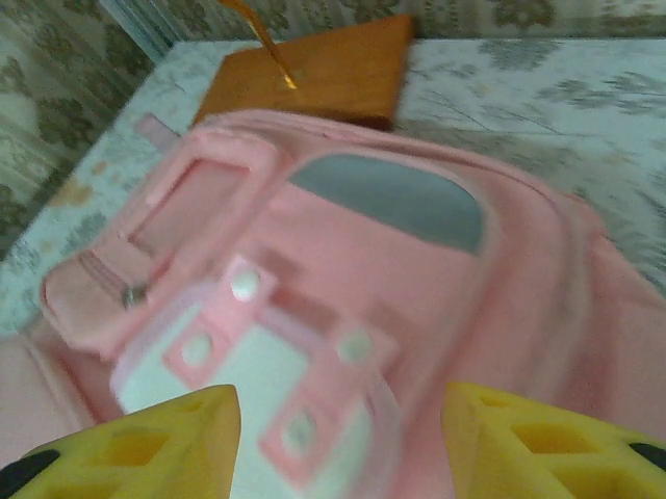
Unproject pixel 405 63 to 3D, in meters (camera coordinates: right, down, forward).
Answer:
(0.059, -0.158, 0.345)

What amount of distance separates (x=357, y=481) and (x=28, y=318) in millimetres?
407

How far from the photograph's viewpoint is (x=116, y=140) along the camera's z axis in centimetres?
48.8

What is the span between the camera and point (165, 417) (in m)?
0.074

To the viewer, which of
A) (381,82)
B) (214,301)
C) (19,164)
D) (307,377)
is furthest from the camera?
(19,164)

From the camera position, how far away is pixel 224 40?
1.765ft

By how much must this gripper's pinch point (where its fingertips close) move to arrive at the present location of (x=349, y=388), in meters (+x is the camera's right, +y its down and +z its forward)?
(0.003, 0.010, 0.041)

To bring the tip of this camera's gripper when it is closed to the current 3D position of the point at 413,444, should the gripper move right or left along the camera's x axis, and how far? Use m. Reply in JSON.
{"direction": "right", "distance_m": 0.023}

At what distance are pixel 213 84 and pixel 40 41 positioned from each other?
0.253m

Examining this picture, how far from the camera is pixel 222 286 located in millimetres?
174

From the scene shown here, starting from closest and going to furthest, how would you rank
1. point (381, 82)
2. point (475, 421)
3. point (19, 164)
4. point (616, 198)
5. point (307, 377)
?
point (475, 421) < point (307, 377) < point (616, 198) < point (381, 82) < point (19, 164)

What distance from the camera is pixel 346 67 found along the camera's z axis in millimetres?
349

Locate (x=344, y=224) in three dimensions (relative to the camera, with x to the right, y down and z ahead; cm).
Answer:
(0.4, -1.1, 18.4)

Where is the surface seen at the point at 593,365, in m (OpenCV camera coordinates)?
(0.090, 0.041, 0.141)

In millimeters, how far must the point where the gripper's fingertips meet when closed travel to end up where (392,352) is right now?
49

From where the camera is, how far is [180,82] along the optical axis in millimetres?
494

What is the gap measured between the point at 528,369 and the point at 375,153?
4.89 inches

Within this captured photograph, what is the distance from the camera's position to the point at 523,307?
14.8 cm

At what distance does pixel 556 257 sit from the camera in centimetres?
15.7

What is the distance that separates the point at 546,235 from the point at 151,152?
416 mm

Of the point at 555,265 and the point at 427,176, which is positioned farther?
the point at 427,176

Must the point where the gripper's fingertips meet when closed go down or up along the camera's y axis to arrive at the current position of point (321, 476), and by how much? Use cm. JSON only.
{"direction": "down", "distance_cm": 3.4}

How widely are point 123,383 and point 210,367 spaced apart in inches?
1.74

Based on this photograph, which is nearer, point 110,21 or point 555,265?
point 555,265

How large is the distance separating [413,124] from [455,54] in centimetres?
7.8

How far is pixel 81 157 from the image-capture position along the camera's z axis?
22.07 inches

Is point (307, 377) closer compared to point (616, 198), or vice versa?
point (307, 377)
